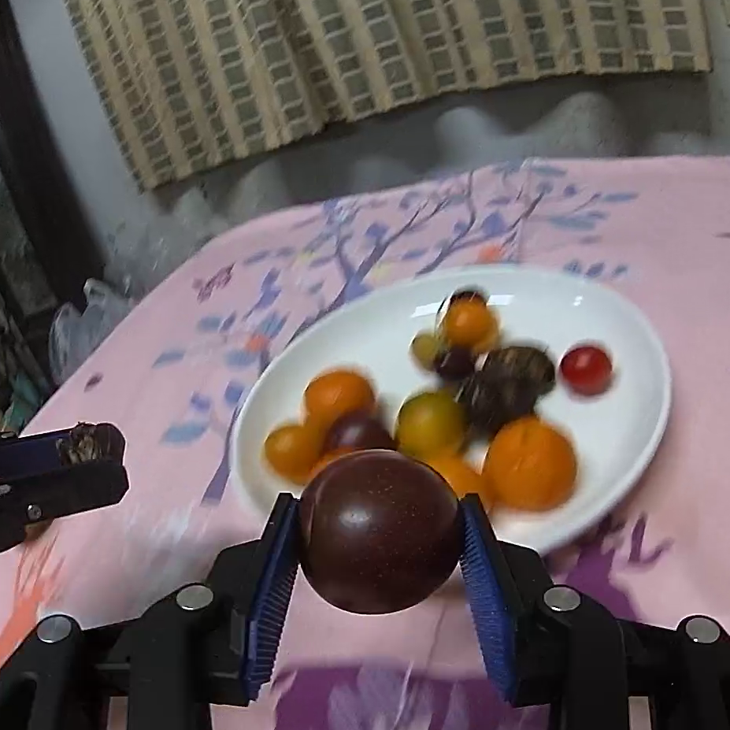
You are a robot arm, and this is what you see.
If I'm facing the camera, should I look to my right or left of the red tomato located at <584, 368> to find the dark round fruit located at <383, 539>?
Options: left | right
right
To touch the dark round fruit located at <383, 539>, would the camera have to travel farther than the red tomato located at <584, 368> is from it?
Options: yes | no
no
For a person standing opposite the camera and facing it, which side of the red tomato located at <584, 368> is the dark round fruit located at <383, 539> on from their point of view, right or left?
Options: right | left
right
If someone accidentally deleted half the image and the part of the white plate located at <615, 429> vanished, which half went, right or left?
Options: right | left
right
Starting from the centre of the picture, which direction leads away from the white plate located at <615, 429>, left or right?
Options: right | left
left
